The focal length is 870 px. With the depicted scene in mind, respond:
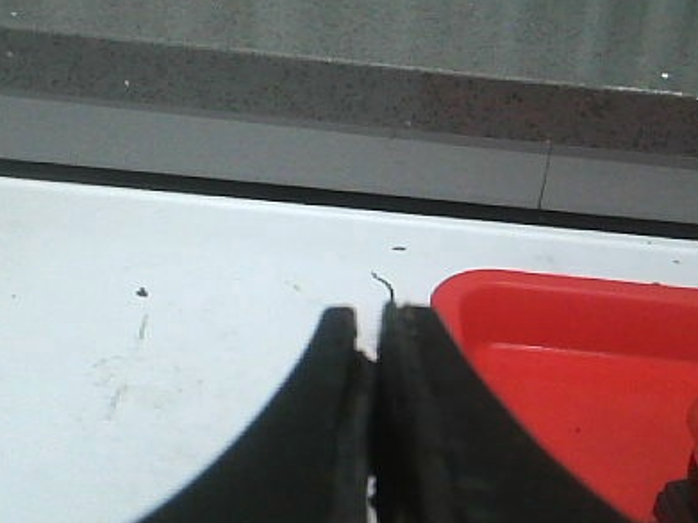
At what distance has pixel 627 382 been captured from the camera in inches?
16.27

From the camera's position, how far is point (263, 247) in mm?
499

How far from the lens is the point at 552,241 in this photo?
532 millimetres

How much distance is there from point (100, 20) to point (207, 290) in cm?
19.1

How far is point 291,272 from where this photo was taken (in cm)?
48.0

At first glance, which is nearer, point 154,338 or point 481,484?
point 481,484

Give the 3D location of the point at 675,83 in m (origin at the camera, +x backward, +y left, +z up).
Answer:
(-0.518, -0.198, 0.108)

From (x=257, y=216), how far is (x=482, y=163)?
0.141m

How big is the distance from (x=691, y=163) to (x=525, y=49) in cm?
12.6

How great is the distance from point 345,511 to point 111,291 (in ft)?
1.288

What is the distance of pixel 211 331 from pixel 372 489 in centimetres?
33.1

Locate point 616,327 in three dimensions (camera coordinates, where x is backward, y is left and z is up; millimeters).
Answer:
(-427, -130, -32)

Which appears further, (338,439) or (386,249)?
(386,249)

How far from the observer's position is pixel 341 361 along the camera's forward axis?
0.348 feet

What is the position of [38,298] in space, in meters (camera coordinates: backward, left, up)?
(-0.441, 0.152, -0.017)

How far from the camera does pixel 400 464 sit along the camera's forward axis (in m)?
0.096

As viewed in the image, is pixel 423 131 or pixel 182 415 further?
pixel 423 131

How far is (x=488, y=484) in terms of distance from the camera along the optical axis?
78mm

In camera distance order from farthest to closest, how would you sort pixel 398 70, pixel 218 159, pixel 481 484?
pixel 218 159, pixel 398 70, pixel 481 484

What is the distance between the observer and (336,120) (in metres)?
0.522

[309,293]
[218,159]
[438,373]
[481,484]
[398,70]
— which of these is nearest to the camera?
[481,484]

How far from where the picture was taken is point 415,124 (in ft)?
1.705

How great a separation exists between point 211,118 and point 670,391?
299 millimetres
